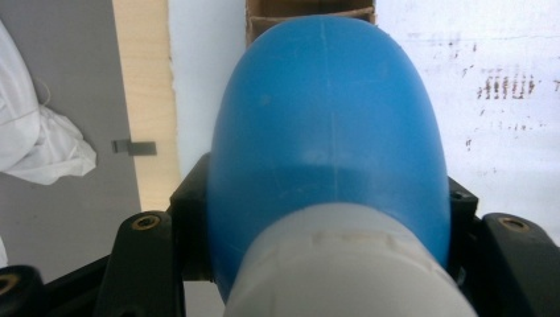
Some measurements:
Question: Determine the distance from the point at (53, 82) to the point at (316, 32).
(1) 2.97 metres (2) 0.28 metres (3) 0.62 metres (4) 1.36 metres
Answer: (4) 1.36 metres

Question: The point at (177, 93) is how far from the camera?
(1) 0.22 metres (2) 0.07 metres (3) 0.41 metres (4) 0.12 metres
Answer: (3) 0.41 metres

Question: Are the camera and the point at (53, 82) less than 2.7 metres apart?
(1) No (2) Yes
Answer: (2) Yes

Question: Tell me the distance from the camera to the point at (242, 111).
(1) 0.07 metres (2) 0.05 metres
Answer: (1) 0.07 metres

